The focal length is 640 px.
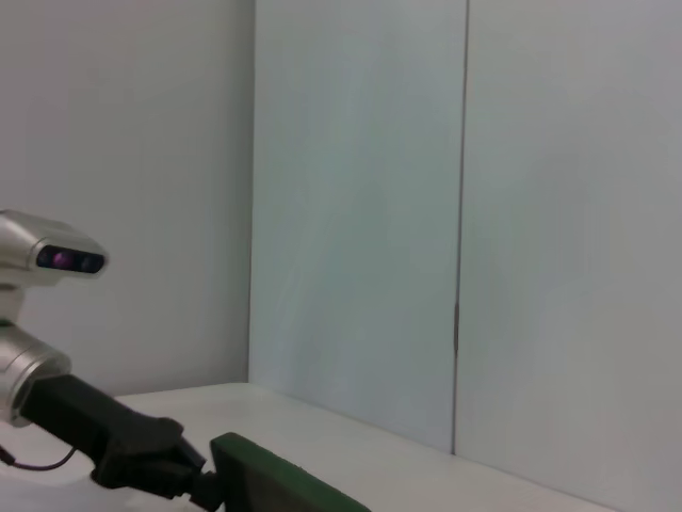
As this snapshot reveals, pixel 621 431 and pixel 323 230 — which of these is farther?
pixel 323 230

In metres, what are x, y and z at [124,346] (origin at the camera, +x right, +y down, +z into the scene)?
(-0.301, 0.119, 0.872)

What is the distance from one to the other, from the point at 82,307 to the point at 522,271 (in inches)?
21.74

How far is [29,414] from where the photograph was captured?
18.91 inches

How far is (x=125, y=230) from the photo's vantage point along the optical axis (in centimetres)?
85.6

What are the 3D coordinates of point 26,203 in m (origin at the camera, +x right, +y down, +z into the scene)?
(-0.381, -0.065, 0.771)

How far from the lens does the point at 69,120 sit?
794 mm

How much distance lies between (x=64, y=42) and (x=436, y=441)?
24.95 inches

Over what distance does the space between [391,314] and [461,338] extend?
10.7 cm

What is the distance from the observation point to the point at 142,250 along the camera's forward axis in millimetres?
875

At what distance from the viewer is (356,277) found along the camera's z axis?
31.19 inches

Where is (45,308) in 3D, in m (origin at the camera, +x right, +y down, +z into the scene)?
(-0.371, 0.063, 0.798)

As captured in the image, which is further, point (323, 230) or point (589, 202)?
point (323, 230)

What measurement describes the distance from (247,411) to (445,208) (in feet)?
1.190

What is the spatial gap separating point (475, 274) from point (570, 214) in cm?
11.8

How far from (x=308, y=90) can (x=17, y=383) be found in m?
0.533

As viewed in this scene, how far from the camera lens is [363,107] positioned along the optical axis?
0.781m

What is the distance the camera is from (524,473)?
1.996 ft

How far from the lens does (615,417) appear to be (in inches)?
21.23

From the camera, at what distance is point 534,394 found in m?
0.598
